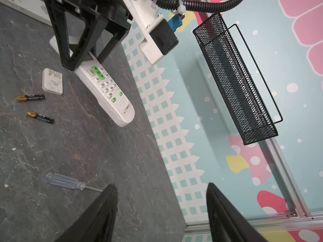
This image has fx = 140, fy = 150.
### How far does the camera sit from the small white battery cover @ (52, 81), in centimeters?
Approximately 31 cm.

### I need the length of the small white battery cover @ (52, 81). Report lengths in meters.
My estimate is 0.06 m.

